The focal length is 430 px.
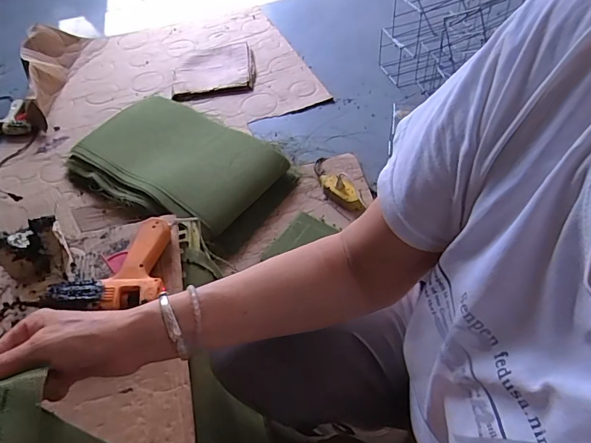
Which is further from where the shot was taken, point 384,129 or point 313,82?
point 313,82

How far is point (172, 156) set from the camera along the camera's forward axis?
1.138 m

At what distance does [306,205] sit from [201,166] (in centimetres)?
29.1

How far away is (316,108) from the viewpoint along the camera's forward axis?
4.535ft

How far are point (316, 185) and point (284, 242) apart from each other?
0.679 feet

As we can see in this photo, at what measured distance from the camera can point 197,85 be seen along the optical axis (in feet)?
4.891

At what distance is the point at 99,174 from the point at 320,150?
622 mm

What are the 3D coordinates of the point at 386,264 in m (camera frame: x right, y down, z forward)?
(0.081, 0.039, 0.383)

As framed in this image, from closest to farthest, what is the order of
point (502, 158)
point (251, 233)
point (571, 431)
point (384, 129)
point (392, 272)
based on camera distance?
point (571, 431) → point (502, 158) → point (392, 272) → point (251, 233) → point (384, 129)

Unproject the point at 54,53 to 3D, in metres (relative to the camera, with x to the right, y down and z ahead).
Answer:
(-0.895, -0.626, 1.597)

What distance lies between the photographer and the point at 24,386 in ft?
1.012

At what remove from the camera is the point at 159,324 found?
1.161 ft

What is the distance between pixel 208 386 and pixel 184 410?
4.6cm

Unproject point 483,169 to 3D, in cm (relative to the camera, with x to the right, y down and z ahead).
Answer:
(11.9, -3.3, 27.1)

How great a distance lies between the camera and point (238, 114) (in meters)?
1.373

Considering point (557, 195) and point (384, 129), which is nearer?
point (557, 195)

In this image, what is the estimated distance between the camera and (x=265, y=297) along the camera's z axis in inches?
15.21

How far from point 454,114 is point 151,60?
158.6 centimetres

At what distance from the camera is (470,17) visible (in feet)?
4.071

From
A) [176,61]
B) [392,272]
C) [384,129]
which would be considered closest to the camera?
[392,272]

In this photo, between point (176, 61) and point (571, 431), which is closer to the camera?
point (571, 431)

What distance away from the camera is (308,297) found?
1.291 feet

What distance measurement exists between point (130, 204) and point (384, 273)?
0.870m
